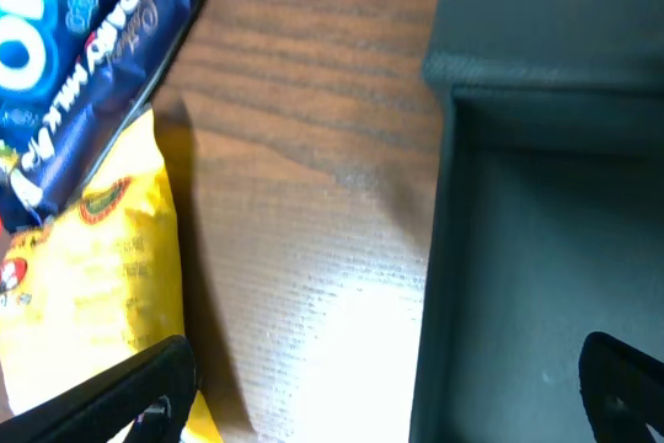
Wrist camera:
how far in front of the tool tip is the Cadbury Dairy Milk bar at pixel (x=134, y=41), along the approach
approx. 4.5 inches
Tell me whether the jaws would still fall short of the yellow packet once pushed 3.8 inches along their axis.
no
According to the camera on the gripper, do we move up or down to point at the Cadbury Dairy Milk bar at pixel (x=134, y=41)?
up
